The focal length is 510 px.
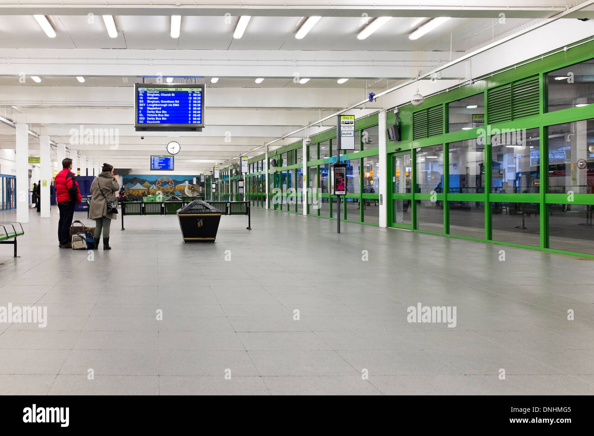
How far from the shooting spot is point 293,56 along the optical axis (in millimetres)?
13109

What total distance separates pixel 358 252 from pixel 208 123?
1380 cm

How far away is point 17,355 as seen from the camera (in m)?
3.65

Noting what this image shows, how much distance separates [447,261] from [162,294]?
5109 mm

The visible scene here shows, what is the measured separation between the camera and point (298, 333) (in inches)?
169

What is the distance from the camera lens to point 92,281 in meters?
6.76

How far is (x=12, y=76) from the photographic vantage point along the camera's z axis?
46.4ft

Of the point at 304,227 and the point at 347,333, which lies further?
the point at 304,227

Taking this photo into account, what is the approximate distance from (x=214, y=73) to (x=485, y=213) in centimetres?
753

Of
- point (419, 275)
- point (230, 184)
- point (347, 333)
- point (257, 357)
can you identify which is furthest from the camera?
point (230, 184)

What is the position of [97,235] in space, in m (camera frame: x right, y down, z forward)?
(-4.24, 0.37, 10.86)

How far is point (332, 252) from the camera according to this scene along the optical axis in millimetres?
10227

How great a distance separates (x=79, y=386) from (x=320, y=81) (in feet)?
49.8

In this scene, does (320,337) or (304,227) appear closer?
(320,337)

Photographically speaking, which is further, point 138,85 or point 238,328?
point 138,85

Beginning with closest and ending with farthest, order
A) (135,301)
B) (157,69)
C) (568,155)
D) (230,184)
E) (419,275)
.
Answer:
(135,301), (419,275), (568,155), (157,69), (230,184)

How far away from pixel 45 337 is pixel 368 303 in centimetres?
310

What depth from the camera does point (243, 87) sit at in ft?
57.6

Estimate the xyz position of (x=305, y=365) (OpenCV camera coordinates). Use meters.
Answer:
(0.06, 1.00, 3.46)

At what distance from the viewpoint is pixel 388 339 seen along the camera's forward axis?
162 inches

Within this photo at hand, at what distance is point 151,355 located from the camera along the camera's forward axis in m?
3.65

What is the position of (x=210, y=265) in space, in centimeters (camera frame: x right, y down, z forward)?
(-143, 78, 843)
